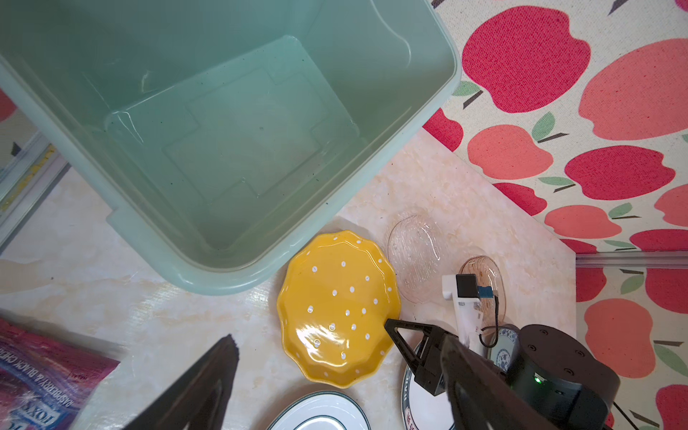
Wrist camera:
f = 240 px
- Would it be wrong to say the part of the mint-green plastic bin at pixel column 225, row 114 is in the right half of the picture?
= yes
- If x were measured leftward from the right edge, which of the mint-green plastic bin at pixel column 225, row 114 and the image centre would have the higher x, the object or the centre?
= the object
